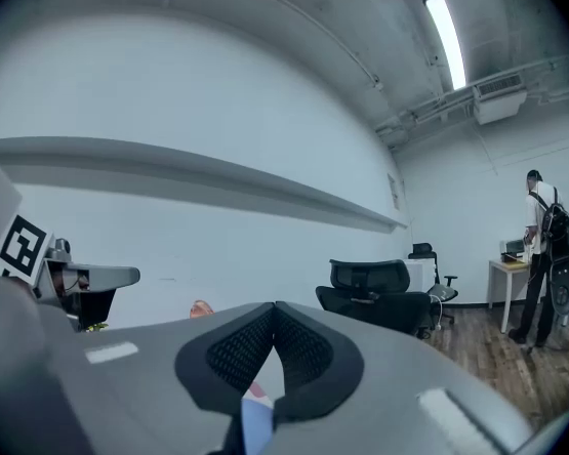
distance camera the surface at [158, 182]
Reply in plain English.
Close to 21.0 in.
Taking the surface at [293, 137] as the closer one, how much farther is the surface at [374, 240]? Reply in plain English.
32.8 in behind.
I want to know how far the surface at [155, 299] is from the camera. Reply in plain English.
Somewhere near 18.4 in.
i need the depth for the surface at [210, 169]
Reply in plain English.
It's 24.7 in away.
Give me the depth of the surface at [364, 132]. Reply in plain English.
I'd estimate 68.9 in.
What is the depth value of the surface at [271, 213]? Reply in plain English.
34.3 in from the camera.
